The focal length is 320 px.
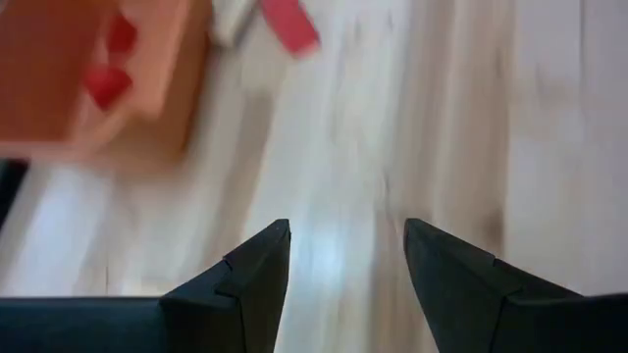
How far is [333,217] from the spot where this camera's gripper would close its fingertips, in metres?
0.118

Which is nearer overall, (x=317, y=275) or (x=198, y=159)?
(x=317, y=275)

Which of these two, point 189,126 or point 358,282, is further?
point 189,126

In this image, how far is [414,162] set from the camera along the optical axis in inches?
8.95

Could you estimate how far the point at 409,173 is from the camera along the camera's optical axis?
0.226m

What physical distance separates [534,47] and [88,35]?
391mm

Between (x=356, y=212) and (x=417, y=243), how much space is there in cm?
13.2

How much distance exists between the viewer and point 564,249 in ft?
0.635

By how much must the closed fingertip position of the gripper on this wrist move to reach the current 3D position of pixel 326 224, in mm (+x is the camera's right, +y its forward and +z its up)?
(-3, 117, -13)

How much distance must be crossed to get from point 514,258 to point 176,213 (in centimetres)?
24.3

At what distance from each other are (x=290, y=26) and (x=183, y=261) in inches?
8.25

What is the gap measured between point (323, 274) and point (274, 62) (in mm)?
181

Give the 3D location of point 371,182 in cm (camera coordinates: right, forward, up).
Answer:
(3.9, 22.9, -0.2)

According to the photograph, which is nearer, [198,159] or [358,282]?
[358,282]

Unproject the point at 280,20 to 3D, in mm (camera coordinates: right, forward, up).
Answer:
(-31, 269, 136)

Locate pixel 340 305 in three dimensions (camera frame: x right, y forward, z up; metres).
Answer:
(0.016, 0.209, -0.083)

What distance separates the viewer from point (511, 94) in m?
0.228

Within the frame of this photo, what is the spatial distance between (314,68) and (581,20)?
20.2cm

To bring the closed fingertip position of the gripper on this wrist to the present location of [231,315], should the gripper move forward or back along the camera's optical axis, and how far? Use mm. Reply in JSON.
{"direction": "back", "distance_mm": 55}

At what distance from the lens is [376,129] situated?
24.0 cm

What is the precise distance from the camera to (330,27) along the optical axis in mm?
275

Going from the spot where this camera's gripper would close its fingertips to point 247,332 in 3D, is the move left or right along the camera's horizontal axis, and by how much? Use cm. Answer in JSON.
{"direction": "left", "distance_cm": 2.4}

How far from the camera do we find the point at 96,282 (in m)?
0.247

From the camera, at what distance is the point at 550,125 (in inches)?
8.51

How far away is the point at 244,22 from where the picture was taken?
29.3cm
